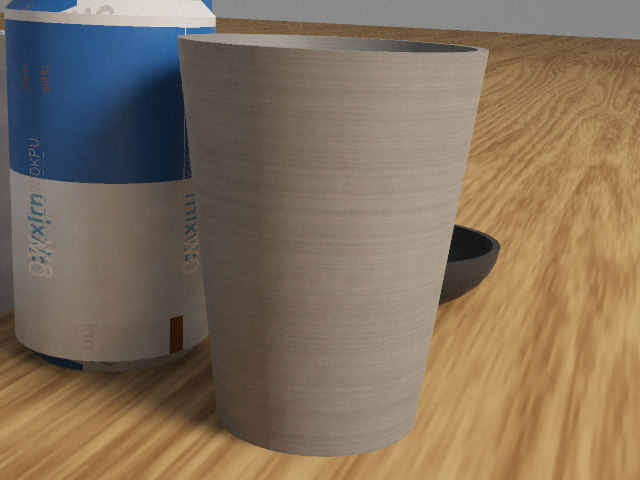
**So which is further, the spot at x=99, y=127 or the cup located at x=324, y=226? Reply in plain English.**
I think the spot at x=99, y=127.

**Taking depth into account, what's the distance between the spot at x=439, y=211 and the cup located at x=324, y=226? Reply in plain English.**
My estimate is 34 millimetres.

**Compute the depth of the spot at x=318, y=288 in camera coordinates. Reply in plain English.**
The camera is 251 millimetres from the spot at x=318, y=288.

